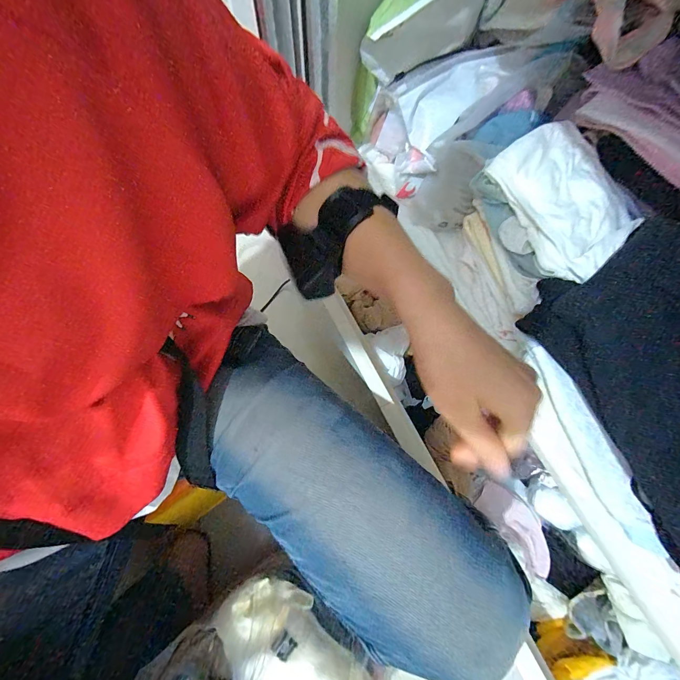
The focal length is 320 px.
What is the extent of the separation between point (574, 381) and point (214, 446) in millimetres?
351

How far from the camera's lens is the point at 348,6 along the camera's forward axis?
499mm

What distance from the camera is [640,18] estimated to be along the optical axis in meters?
0.320

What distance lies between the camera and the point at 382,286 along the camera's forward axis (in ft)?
0.801

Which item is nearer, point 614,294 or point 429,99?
point 614,294

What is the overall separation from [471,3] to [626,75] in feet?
0.621

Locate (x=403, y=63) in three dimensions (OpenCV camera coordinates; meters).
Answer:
(0.079, -0.346, 0.406)

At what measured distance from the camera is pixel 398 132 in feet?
1.439

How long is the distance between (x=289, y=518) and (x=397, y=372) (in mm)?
245

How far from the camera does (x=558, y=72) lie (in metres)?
0.372

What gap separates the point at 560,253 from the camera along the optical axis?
1.120 ft

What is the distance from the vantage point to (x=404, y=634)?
8.50 inches

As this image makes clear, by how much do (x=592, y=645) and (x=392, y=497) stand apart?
0.371 metres

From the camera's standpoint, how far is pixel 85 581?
37.4 cm

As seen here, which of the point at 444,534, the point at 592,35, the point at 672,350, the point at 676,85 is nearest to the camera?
the point at 444,534

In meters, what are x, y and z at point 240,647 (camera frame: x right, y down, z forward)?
(-0.105, 0.324, 0.342)

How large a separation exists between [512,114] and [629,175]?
0.143m

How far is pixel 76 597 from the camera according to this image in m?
0.357

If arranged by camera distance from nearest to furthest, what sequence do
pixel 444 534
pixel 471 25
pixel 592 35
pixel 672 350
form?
pixel 444 534 < pixel 672 350 < pixel 592 35 < pixel 471 25

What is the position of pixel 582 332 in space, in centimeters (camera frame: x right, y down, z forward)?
(23.5, -0.7, 31.5)

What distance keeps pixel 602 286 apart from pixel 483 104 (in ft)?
0.822

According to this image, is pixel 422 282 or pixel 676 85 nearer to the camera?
pixel 422 282

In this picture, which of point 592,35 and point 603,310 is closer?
point 603,310
